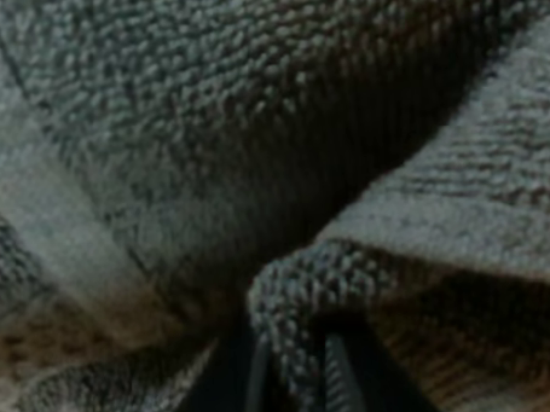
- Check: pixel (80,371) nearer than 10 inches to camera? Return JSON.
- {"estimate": true}
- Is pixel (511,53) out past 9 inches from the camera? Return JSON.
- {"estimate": false}
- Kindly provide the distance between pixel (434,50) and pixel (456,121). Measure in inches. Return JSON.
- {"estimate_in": 0.5}
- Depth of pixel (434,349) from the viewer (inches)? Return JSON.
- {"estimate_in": 4.6}
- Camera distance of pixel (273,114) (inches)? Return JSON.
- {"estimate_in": 4.4}
